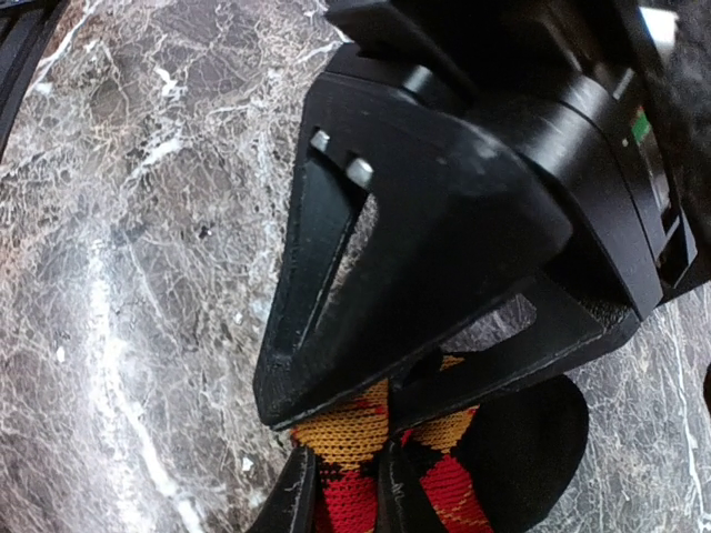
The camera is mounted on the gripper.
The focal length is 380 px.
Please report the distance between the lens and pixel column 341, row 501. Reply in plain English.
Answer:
Pixel column 341, row 501 appears at a camera distance of 71 mm.
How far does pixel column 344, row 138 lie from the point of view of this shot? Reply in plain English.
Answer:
The depth at pixel column 344, row 138 is 60 mm.
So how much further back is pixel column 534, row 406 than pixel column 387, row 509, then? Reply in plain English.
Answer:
Measured from the camera, pixel column 534, row 406 sits behind pixel column 387, row 509 by 60 mm.
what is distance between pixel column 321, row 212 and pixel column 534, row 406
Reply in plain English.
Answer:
distance from pixel column 321, row 212 to pixel column 534, row 406 is roughly 107 mm
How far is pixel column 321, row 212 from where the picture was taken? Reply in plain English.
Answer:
In camera coordinates, pixel column 321, row 212 has a depth of 81 mm.
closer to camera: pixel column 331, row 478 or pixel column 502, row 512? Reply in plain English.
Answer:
Comparing pixel column 331, row 478 and pixel column 502, row 512, the smaller distance from the camera belongs to pixel column 331, row 478.
